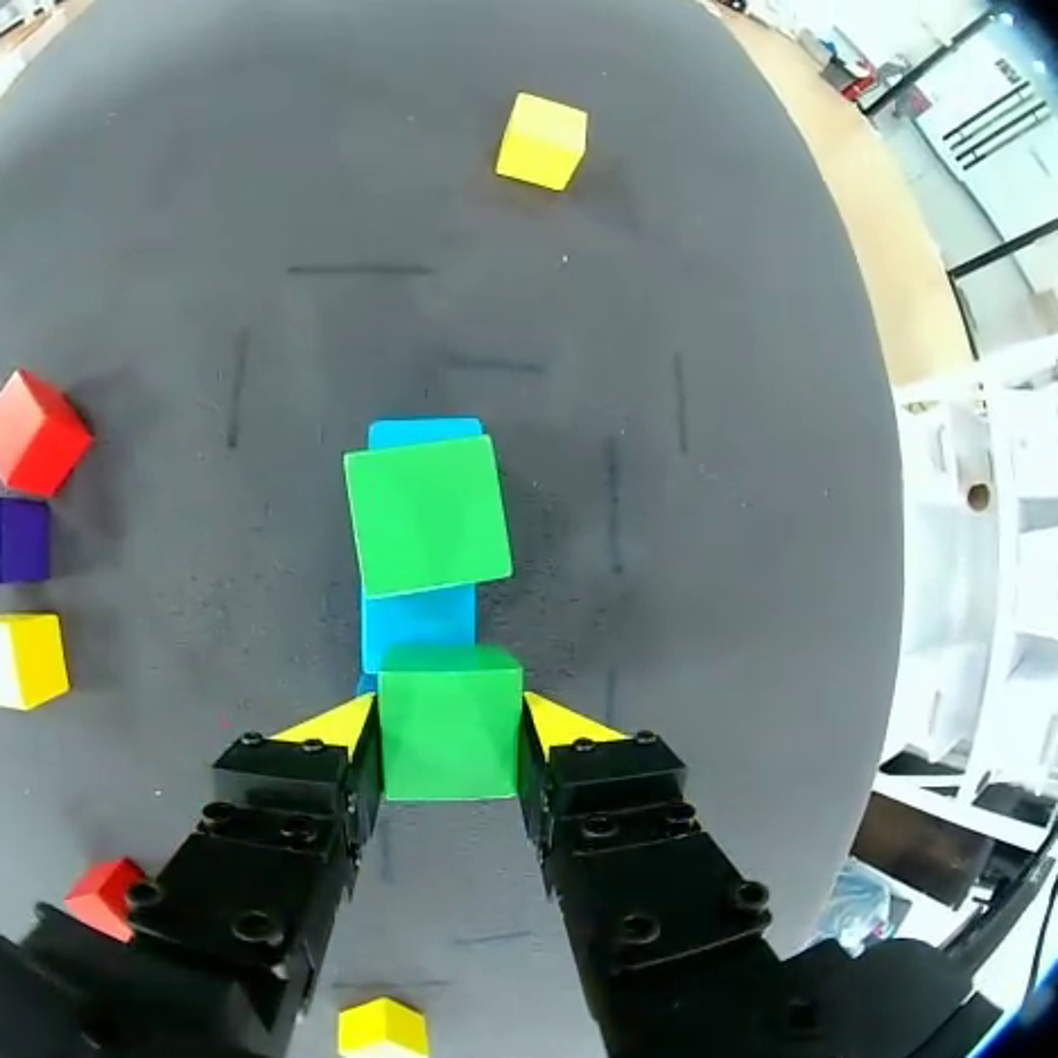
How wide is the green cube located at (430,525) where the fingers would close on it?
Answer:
Roughly 2.9 centimetres.
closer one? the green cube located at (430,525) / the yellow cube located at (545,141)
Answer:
The green cube.
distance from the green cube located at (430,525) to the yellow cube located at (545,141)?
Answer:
Roughly 16.1 centimetres.
